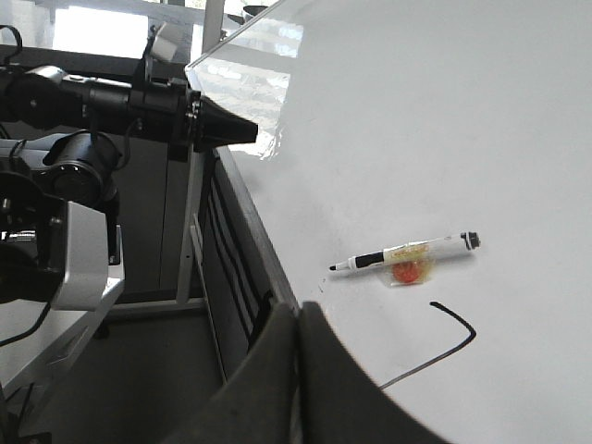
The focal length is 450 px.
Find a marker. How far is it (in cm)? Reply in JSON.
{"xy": [450, 245], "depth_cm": 39.4}
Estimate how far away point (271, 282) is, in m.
0.467
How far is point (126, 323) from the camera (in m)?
1.386
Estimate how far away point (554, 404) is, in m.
0.300
